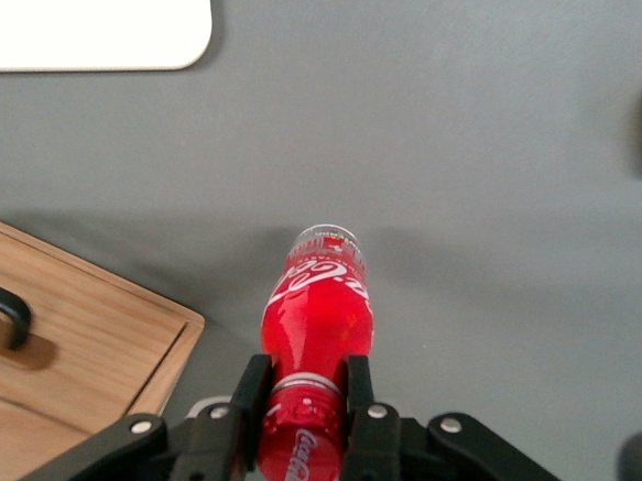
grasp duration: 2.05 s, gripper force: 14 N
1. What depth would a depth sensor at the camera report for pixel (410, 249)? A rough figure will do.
394 millimetres
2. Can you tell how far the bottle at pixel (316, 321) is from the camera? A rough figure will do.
168 millimetres
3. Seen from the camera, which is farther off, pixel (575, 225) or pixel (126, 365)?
pixel (575, 225)
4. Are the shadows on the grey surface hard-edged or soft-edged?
Mostly soft-edged
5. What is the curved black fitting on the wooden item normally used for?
Pulling or lifting by hand
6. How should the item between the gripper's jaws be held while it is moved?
Hold it firmly but gently, so it neither slips nor gets crushed.
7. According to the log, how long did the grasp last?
The grasp lasted 2.05 s.
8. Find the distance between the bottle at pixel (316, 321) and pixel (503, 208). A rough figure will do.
276 millimetres
